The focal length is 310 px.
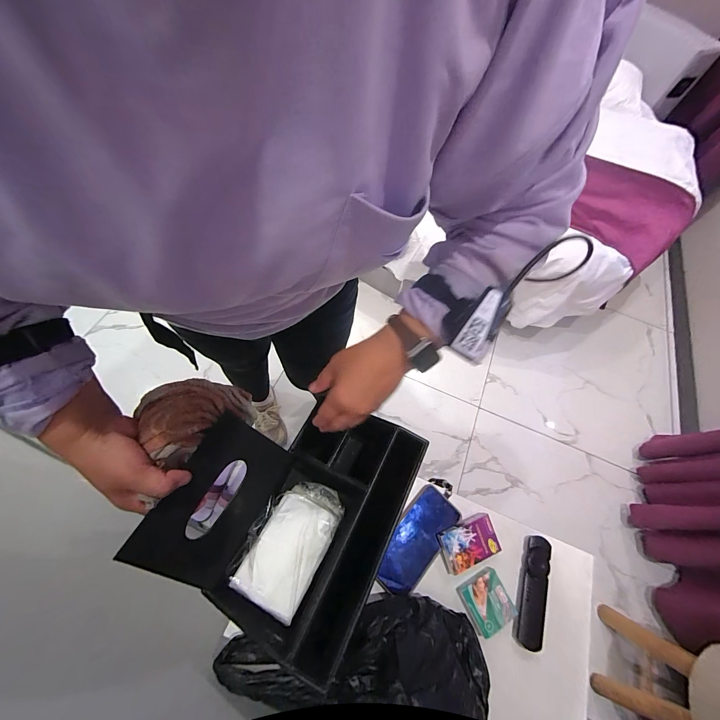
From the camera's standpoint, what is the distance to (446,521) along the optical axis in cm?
49.5

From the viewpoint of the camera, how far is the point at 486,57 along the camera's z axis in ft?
0.553

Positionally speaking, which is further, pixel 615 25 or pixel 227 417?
pixel 227 417

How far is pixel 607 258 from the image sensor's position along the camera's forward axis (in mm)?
1109

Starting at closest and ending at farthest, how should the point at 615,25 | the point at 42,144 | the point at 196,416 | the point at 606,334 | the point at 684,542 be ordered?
the point at 42,144, the point at 615,25, the point at 196,416, the point at 684,542, the point at 606,334

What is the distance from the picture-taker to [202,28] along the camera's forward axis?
12.4 centimetres

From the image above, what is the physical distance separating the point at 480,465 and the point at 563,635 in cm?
71.5

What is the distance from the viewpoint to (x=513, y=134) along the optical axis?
0.677 ft

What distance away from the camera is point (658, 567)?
1.034 m

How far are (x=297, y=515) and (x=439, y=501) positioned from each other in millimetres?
238

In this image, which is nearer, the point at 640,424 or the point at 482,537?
the point at 482,537

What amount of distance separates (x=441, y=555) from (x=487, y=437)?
2.712 feet

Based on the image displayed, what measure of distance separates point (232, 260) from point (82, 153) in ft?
0.269

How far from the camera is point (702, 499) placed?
3.390ft

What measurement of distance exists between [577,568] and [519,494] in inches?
27.23

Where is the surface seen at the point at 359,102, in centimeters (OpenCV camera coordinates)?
(0.0, -13.6, 16.2)

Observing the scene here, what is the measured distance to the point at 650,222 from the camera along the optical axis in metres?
1.210

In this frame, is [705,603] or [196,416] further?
[705,603]

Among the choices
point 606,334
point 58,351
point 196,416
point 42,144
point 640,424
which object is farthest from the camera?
point 606,334

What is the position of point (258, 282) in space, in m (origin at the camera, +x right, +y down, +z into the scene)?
(-0.077, -0.059, 0.234)

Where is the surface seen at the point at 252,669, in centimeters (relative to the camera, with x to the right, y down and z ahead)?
(-13.0, 37.5, 37.2)

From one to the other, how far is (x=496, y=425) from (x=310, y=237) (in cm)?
124.0

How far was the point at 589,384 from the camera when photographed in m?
1.398
